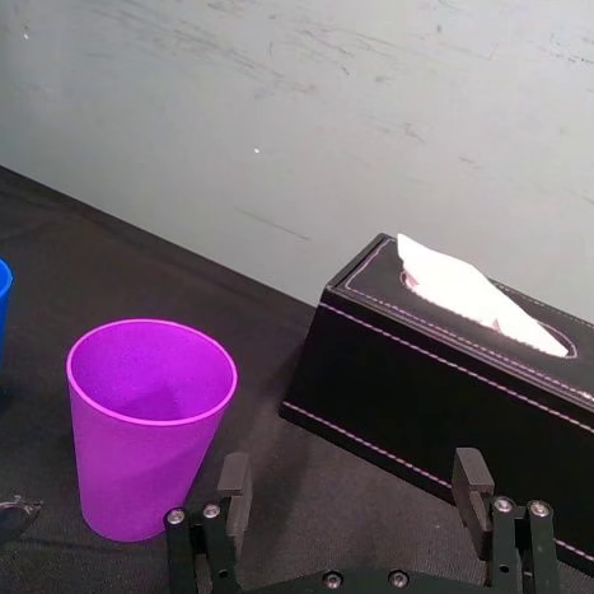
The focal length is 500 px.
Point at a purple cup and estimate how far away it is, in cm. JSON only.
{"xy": [153, 382], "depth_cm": 23.3}
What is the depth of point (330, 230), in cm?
69.1
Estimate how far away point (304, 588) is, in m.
0.116
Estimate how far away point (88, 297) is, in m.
0.359
